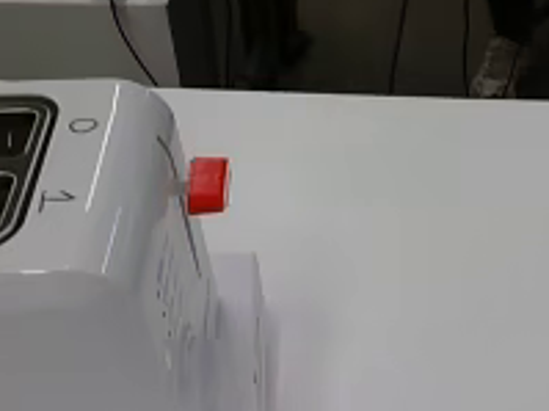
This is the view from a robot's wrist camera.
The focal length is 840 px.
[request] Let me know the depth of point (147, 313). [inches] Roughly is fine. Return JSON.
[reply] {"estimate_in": 14}
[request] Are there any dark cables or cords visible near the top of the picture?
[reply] Yes, some thin dark cords can be seen near the top of the picture.
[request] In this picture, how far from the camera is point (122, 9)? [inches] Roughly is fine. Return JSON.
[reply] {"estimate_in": 59}
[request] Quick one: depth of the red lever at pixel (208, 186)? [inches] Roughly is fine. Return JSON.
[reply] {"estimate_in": 17}
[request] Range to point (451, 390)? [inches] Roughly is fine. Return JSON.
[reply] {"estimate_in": 21}
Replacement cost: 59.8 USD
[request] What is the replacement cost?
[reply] The replacement cost is 59.8 USD.
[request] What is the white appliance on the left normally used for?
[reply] It is normally used for toasting slices of bread.
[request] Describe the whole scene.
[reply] A white toaster with a red lever sits on the left side of a plain white table. The rest of the tabletop in view is mostly empty. Behind the table is a darker area with some thin cords hanging down.
